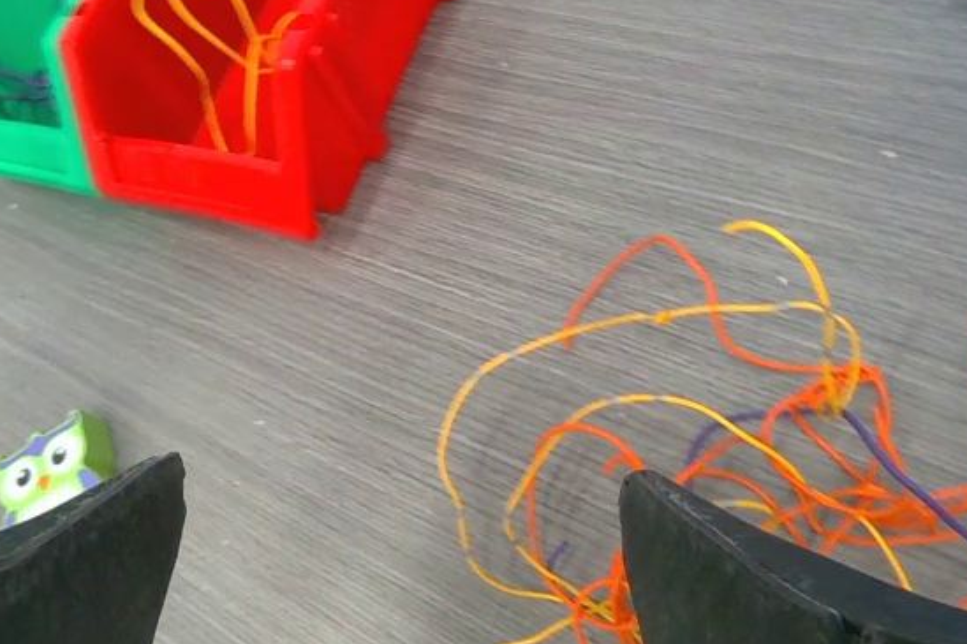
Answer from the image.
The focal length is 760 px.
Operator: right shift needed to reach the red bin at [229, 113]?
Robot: no
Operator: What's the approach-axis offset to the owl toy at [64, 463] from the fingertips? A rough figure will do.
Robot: 9 centimeters
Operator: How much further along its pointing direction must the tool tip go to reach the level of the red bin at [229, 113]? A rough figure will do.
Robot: 26 centimeters
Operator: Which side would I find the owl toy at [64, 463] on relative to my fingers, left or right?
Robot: left
